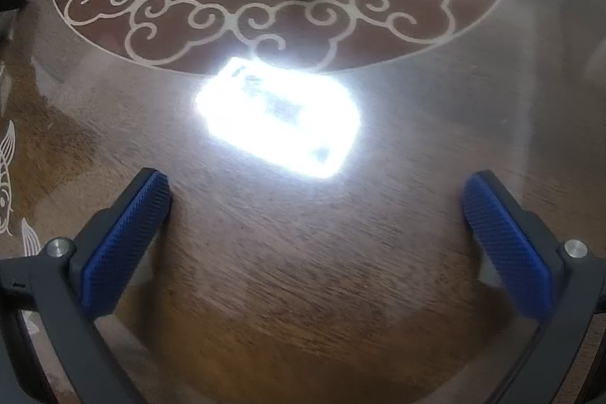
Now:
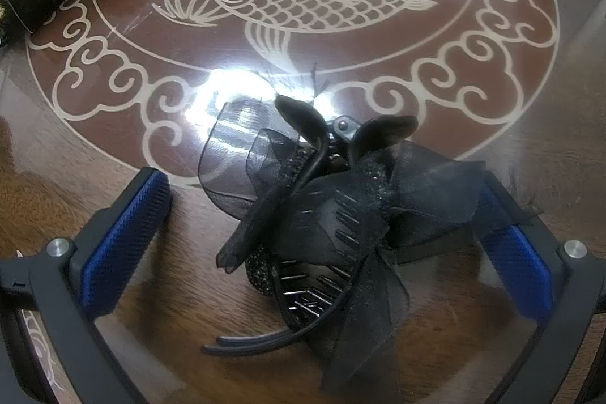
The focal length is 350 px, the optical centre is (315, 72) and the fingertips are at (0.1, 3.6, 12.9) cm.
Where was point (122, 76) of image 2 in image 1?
out of view
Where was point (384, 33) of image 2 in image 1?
out of view
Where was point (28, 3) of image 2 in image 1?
out of view
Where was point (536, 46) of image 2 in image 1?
out of view
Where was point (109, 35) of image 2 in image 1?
out of view
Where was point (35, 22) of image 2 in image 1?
out of view
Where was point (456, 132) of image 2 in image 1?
[379, 44]
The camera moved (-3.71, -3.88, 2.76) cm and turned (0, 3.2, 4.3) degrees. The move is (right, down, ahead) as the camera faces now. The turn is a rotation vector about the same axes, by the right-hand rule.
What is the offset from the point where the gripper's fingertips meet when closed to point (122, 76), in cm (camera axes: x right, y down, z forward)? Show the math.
Match in image 1: out of view, so can't triangulate
Depth by eye ≈ 14.6 cm
Right of the camera ≈ -9.0 cm
Down from the camera ≈ 0.2 cm
Offset = (right, down, depth) - fingertips = (-9.0, 0.2, 14.6) - (0.1, 3.6, 12.9) = (-9.1, -3.4, 1.7) cm
Would the fingertips close on that exact spot? no
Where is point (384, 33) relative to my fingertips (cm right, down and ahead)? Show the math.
Match in image 1: out of view, so can't triangulate
Depth by eye ≈ 16.2 cm
Right of the camera = (x - centre x) · depth / focal length = (384 - 315) · 16.2 / 350 = 3.2 cm
Down from the camera = (y - centre y) · depth / focal length = (33 - 72) · 16.2 / 350 = -1.8 cm
Offset = (right, down, depth) - fingertips = (3.2, -1.8, 16.2) - (0.1, 3.6, 12.9) = (3.1, -5.4, 3.3) cm
Would the fingertips close on that exact spot? no
